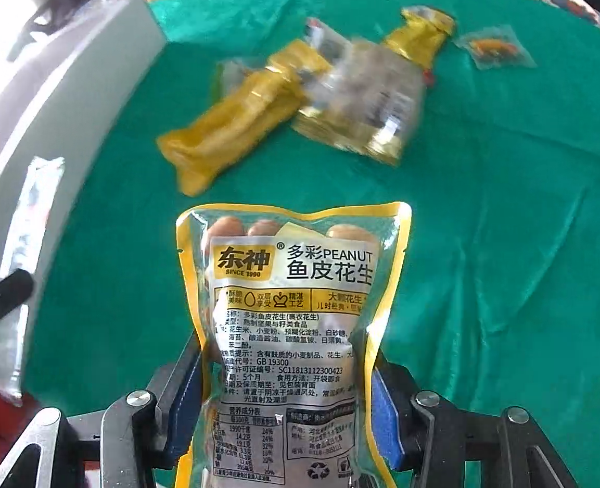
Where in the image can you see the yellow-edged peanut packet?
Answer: (294, 326)
